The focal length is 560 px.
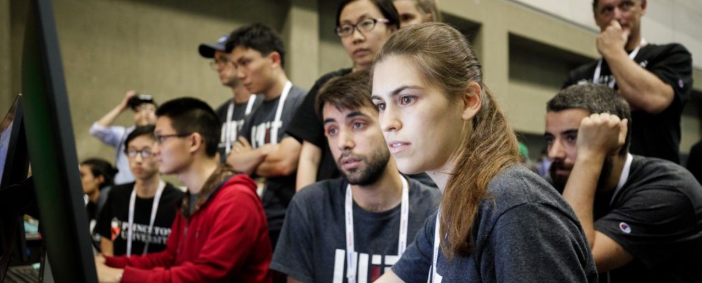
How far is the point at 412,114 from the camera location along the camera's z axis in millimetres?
1183

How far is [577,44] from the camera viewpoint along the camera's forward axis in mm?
9219

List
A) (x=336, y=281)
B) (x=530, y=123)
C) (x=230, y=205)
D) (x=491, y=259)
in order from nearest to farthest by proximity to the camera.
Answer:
1. (x=491, y=259)
2. (x=336, y=281)
3. (x=230, y=205)
4. (x=530, y=123)

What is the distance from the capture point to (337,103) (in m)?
2.02

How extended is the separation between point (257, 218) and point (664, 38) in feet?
19.2

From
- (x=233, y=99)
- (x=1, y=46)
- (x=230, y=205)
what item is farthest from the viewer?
(x=1, y=46)

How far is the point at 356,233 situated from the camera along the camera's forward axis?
1970 millimetres

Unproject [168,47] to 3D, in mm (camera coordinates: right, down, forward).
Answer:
(-1901, -979, 5840)

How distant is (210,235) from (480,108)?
138 centimetres

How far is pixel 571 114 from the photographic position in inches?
77.2

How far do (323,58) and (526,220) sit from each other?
19.9ft

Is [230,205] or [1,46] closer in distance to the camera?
[230,205]

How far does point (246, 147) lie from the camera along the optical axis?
286cm

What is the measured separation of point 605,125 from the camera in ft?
5.92

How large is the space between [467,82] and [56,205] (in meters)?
0.86

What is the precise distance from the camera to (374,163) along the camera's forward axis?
1938mm

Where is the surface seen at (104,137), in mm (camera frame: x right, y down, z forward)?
(-2217, -37, 5043)

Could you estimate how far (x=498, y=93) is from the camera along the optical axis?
4.49ft

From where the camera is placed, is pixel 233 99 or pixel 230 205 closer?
pixel 230 205

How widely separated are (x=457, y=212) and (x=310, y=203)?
107 centimetres

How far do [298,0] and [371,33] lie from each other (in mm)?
4120

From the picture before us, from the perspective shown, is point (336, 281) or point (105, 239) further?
point (105, 239)

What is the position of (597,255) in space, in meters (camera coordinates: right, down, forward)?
(0.75, 0.35, 1.70)
